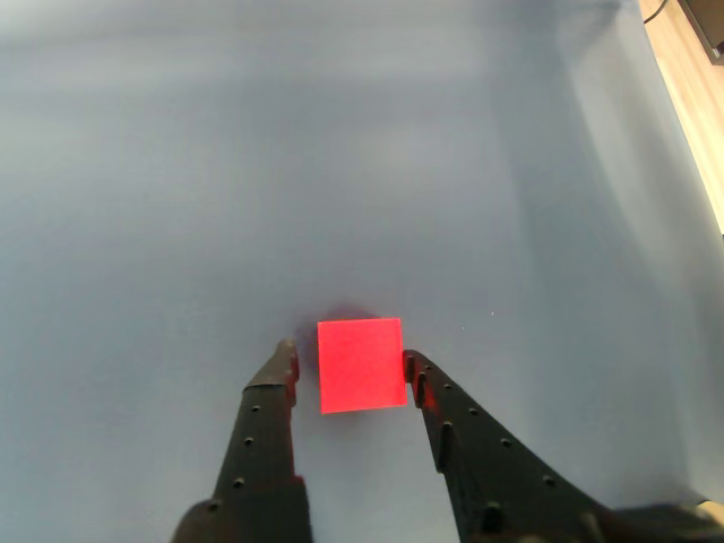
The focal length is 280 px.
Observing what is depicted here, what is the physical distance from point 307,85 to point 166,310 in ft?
0.49

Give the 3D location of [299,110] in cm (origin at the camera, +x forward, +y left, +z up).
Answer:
(16.5, 3.3, 9.6)

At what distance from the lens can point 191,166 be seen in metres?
0.16

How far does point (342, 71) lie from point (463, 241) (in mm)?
126

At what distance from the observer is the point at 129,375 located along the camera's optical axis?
138 millimetres

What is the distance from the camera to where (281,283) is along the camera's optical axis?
0.500 ft

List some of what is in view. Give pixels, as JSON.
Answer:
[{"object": "pale table strip", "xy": [690, 102]}, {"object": "red cube", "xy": [361, 364]}]

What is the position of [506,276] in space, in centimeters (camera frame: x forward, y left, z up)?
(16.7, -9.1, -0.3)

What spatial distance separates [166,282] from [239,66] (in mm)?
133

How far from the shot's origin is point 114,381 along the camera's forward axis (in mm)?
137

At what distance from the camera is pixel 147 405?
0.14 metres

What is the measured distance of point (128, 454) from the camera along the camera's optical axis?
0.436ft

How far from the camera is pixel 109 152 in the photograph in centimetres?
15.1

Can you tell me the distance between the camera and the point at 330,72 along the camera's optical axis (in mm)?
168

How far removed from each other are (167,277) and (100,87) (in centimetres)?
11.8
